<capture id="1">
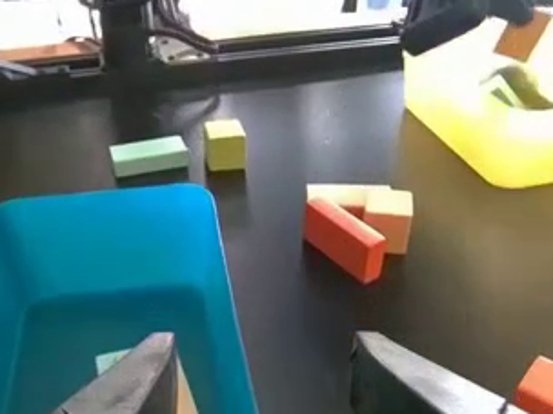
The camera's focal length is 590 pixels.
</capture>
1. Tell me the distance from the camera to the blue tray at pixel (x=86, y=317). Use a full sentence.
The distance between the lens and the blue tray at pixel (x=86, y=317) is 34.1 centimeters.
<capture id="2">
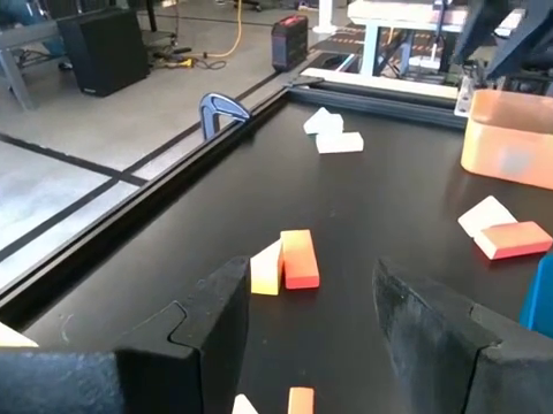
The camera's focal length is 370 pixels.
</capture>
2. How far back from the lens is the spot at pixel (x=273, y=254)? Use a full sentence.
From the viewpoint of this photo, the spot at pixel (x=273, y=254) is 32.0 centimeters away.
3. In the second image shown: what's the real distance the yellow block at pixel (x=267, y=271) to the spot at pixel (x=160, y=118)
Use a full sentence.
Going straight from the yellow block at pixel (x=267, y=271) to the spot at pixel (x=160, y=118) covers 261.2 centimeters.
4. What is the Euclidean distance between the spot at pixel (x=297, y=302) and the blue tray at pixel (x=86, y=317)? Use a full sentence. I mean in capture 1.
The 3D distance between the spot at pixel (x=297, y=302) and the blue tray at pixel (x=86, y=317) comes to 12.8 centimeters.
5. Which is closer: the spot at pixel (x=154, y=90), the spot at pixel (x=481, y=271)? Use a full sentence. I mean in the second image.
Weighing the spot at pixel (x=154, y=90) against the spot at pixel (x=481, y=271) for camera distance, the nearer is the spot at pixel (x=481, y=271).
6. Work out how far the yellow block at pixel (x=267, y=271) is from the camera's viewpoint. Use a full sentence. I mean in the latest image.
The z-distance from the camera to the yellow block at pixel (x=267, y=271) is 31.7 centimeters.
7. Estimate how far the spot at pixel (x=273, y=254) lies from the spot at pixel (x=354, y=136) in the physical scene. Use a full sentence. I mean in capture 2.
As the crow flies, the spot at pixel (x=354, y=136) to the spot at pixel (x=273, y=254) is 28.4 centimeters.
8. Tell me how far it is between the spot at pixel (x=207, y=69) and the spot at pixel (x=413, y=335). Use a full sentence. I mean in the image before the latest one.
The 3D distance between the spot at pixel (x=207, y=69) and the spot at pixel (x=413, y=335) comes to 39.9 centimeters.
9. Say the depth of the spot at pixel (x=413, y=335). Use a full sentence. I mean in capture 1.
The camera sees the spot at pixel (x=413, y=335) at a depth of 34.2 centimeters.
